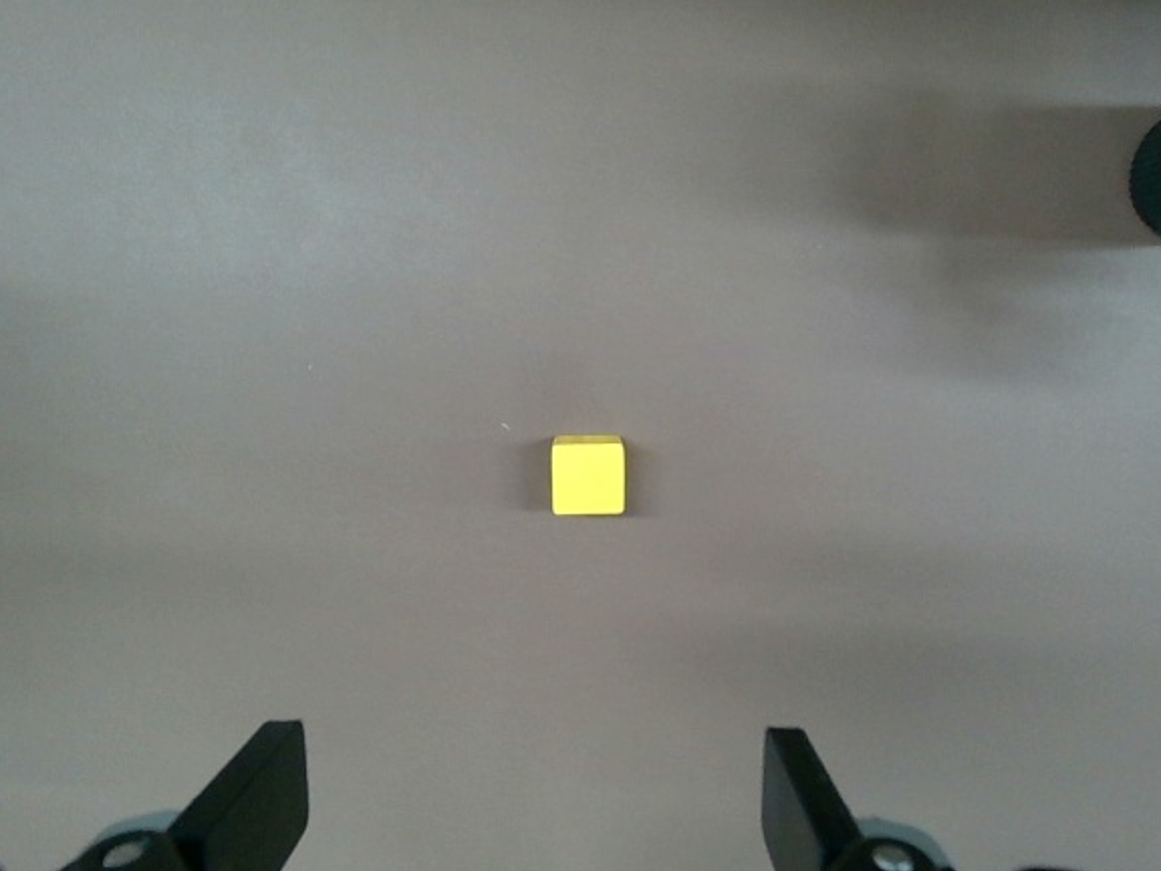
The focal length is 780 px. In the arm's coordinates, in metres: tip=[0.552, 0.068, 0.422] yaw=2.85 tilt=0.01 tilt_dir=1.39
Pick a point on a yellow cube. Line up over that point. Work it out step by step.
Yellow cube: at (585, 460)
Where the gripper would land: (571, 479)
Error right in the picture: about 0.010 m
Error up in the picture: about 0.013 m
Picture right, in the arm's axes = (cos(yaw), sin(yaw)) = (cos(2.85), sin(2.85)) = (-0.958, 0.287)
Picture up, in the arm's axes = (-sin(yaw), cos(yaw)) = (-0.287, -0.958)
Move = error right * picture right + error up * picture up = 0.010 * (-0.958, 0.287) + 0.013 * (-0.287, -0.958) = (-0.013, -0.010) m
Goal = tip + move = (0.552, 0.068) + (-0.013, -0.010) = (0.539, 0.058) m
Distance to move = sqrt((-0.013)^2 + (-0.010)^2) = 0.016 m
Lined up before the move (within 0.02 m)? 0.016 < 0.02, so yes
